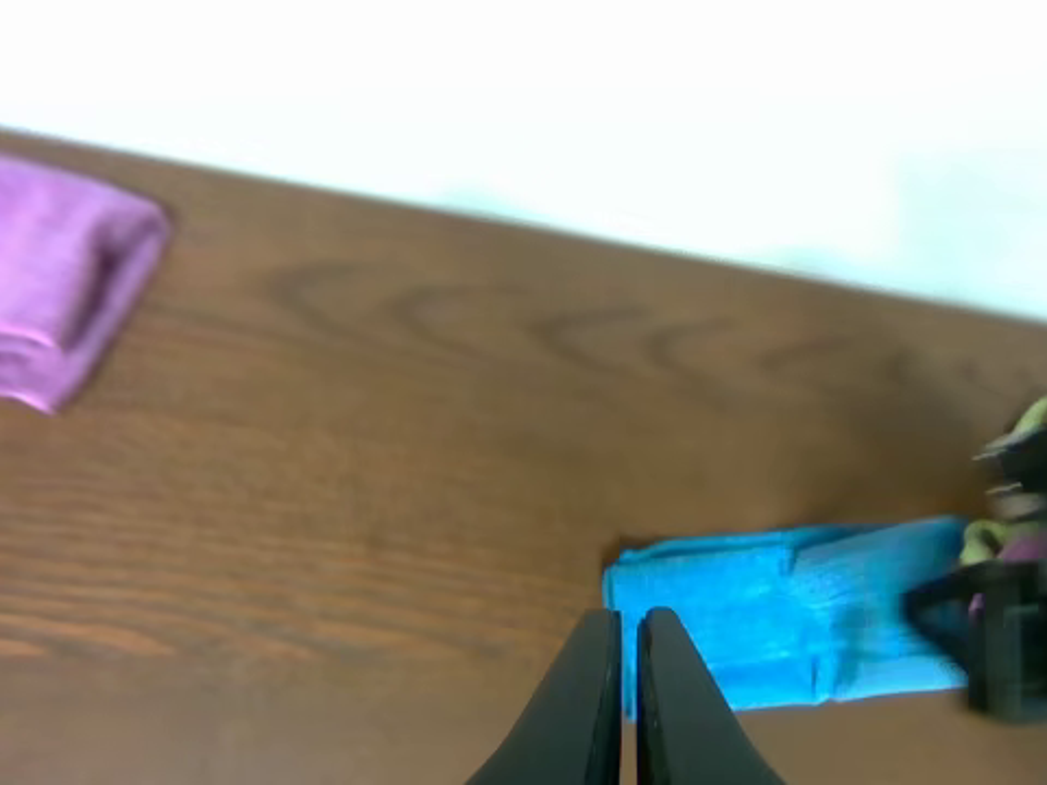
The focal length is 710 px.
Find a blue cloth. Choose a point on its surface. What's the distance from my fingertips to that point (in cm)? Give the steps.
Where the fingertips would meet: at (618, 644), depth ≈ 9.5 cm
Blue cloth: at (781, 598), depth ≈ 49.1 cm
Forward = object depth - fingertip depth = 49.1 - 9.5 = 39.6 cm
Right of the fingertips ≈ 10.9 cm
Down from the fingertips ≈ 10.9 cm
Distance = sqrt(forward^2 + right^2 + down^2) = sqrt(39.6^2 + 10.9^2 + 10.9^2) = 42.5 cm
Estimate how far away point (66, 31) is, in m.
0.460
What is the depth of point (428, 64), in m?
0.492
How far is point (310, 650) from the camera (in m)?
0.413
